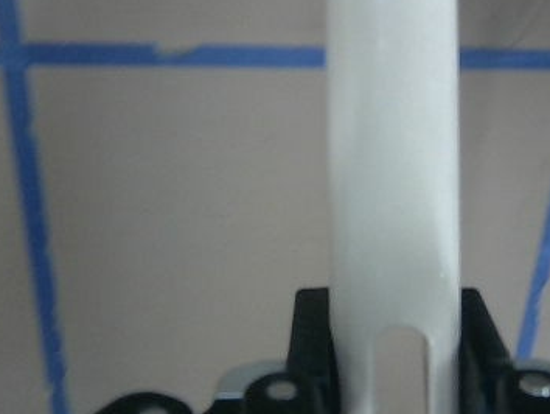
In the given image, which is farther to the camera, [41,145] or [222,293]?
[222,293]

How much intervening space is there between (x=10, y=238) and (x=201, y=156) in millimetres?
91

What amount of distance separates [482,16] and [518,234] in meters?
0.12

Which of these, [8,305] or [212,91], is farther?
[8,305]

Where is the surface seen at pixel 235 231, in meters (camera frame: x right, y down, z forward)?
(-0.018, 0.011, 0.339)

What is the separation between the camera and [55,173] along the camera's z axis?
315mm

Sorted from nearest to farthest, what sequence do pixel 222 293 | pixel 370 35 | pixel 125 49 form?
pixel 370 35 → pixel 125 49 → pixel 222 293

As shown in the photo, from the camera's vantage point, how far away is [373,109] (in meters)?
0.13

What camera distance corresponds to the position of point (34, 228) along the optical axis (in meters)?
0.33

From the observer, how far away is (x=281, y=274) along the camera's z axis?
35.3cm

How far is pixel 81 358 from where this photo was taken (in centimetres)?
36.6

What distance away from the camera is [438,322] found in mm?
134

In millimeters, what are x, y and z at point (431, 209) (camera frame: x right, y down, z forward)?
(28, 0, 130)

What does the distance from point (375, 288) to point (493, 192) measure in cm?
22.7

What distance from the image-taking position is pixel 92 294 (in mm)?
348

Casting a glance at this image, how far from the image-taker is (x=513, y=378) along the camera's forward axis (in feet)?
0.36

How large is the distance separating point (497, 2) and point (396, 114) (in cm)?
19.6

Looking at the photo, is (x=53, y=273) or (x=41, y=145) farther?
(x=53, y=273)

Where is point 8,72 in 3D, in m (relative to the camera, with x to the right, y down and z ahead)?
(-0.104, -0.053, 0.292)

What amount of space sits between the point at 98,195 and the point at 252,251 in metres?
0.07

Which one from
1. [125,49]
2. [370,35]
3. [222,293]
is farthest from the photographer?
[222,293]

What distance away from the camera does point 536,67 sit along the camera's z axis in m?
0.31

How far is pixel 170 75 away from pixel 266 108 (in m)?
0.04
